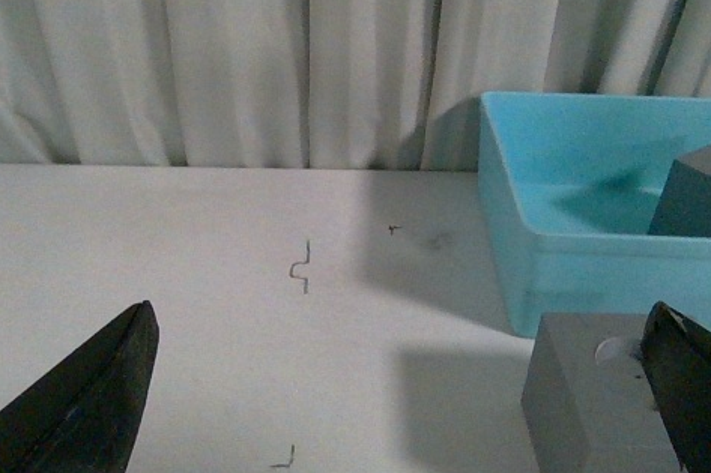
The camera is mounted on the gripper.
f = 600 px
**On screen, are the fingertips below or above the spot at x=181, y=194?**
below

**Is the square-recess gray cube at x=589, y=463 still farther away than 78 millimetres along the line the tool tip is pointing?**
yes

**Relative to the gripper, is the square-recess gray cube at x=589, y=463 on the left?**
no

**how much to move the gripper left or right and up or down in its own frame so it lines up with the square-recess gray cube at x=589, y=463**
right 115 millimetres and down 191 millimetres

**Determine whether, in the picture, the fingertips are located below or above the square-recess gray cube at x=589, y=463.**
above

